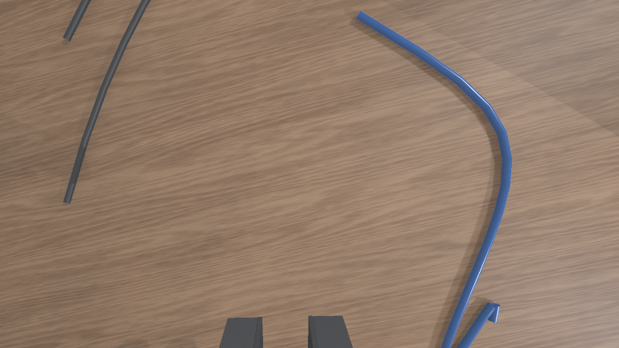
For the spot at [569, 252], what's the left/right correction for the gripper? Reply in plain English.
Roughly 19.6 cm right for the spot at [569, 252].
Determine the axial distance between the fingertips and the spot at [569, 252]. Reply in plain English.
7.5 cm in the pointing direction.
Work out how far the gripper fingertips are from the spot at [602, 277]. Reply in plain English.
About 22.9 cm.
